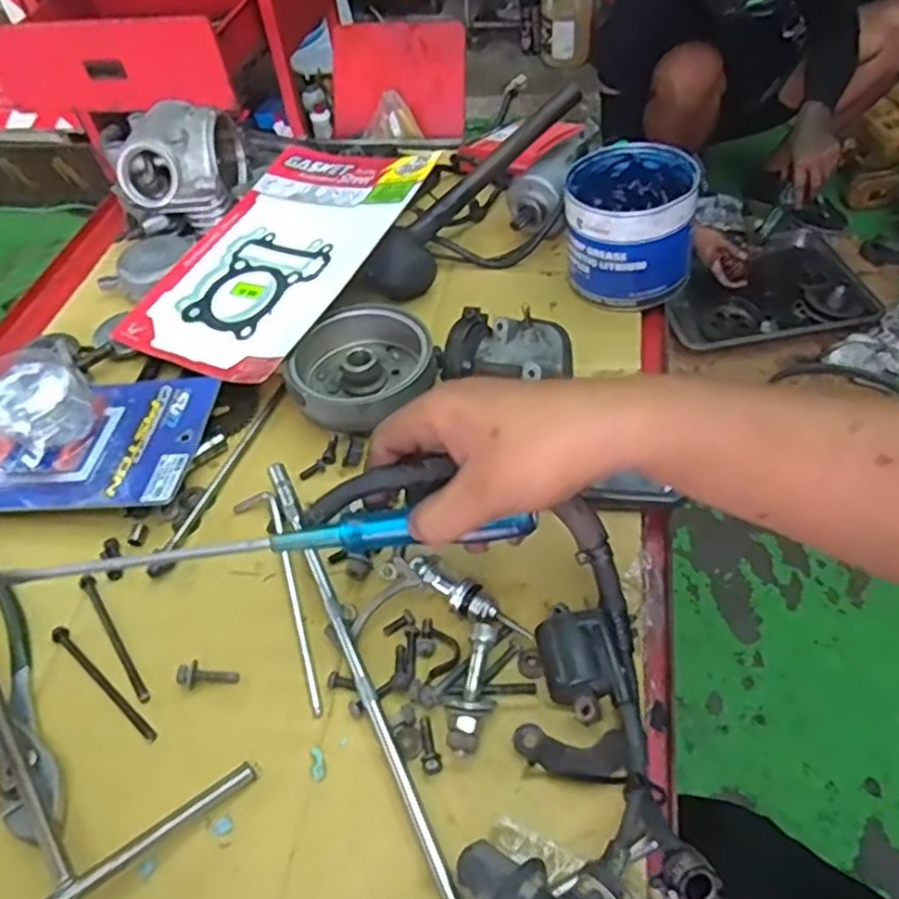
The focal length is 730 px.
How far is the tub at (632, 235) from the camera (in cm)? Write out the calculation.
Opposite edges: (632, 142), (632, 309)
Actual span ≈ 13.7 cm
Span in the image = 309 - 142 = 167 px
Distance = focal length * actual span / span in the image = 730 * 13.7 / 167 = 59.9 cm
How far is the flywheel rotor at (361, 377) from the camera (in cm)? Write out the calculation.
Opposite edges: (301, 410), (420, 320)
Actual span ≈ 11.2 cm
Span in the image = sqrt((420 - 301)^2 + (410 - 320)^2) = 149 px
Distance = focal length * actual span / span in the image = 730 * 11.2 / 149 = 54.9 cm
